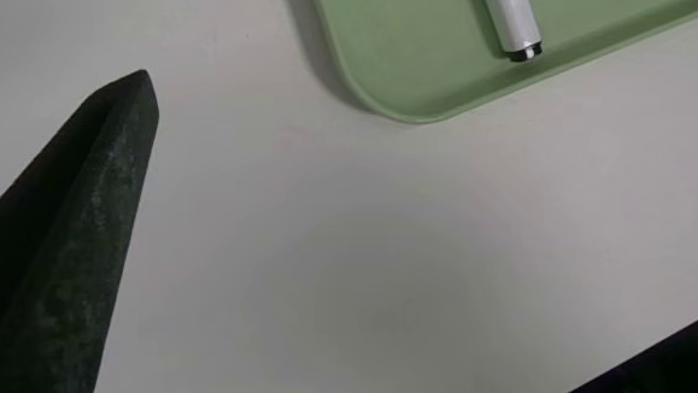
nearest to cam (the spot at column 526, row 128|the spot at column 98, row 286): spot at column 98, row 286
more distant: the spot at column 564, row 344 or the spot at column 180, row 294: spot at column 564, row 344
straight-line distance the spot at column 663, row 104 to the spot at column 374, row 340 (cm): 16
